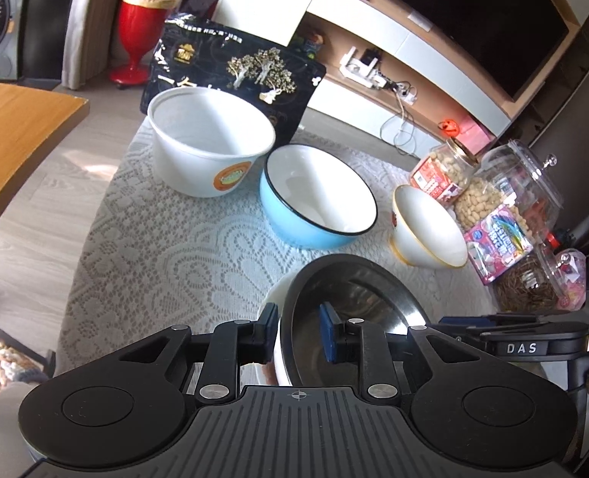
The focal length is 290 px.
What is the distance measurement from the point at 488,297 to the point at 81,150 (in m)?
1.235

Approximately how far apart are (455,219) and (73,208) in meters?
1.015

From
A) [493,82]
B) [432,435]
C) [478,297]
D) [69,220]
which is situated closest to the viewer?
[432,435]

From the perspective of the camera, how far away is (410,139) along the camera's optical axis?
1.839 m

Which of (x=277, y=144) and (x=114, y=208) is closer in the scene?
(x=114, y=208)

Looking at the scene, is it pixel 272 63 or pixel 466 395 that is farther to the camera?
pixel 272 63

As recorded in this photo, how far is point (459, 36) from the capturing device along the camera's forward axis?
128.0 centimetres

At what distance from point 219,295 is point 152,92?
0.311 meters

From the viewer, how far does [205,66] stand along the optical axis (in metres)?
0.319

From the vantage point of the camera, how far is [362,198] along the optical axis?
347 mm

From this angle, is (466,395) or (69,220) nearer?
(466,395)

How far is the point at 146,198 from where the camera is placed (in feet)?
0.916

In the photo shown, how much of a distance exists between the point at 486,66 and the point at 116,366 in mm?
2340

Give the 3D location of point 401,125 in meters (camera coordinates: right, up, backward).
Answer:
(0.732, 0.777, -1.750)

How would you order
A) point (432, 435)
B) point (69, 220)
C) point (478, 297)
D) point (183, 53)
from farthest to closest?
point (69, 220) > point (478, 297) > point (183, 53) > point (432, 435)

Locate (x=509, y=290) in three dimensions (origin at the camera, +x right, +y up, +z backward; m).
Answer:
(0.439, -0.106, -0.457)

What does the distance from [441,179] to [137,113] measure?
1130 mm

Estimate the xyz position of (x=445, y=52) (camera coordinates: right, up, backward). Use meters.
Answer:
(1.029, 1.279, -1.440)

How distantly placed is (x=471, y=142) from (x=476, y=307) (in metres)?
2.015

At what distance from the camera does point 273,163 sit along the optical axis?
308mm

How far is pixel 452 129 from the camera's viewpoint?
1.980 meters

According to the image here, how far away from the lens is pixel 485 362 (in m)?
0.062

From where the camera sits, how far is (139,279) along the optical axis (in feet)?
0.747
